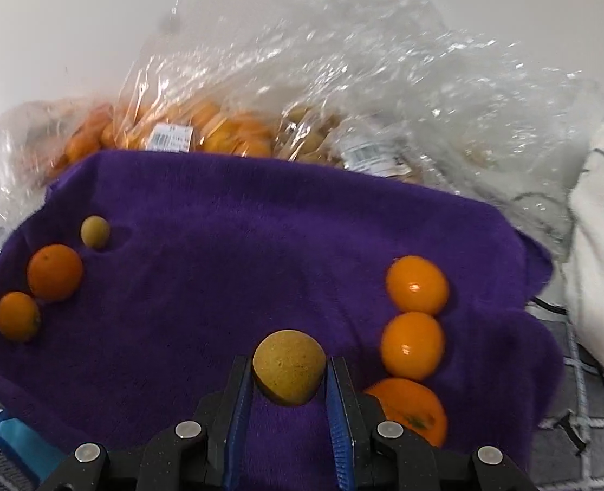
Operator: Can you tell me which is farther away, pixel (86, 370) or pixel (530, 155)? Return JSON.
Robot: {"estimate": "pixel (530, 155)"}
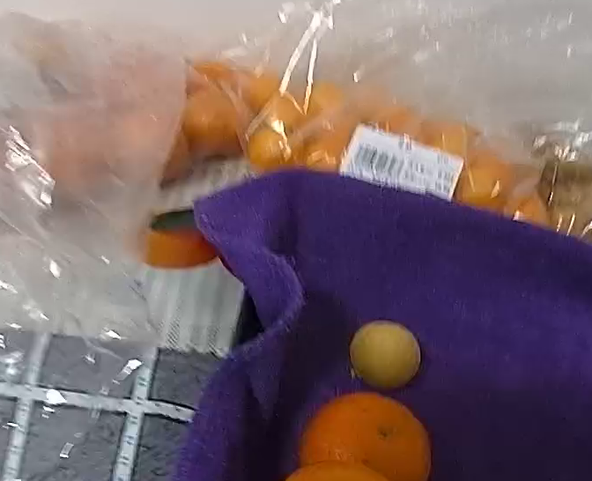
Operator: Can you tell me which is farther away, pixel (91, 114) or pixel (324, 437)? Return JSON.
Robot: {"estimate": "pixel (91, 114)"}
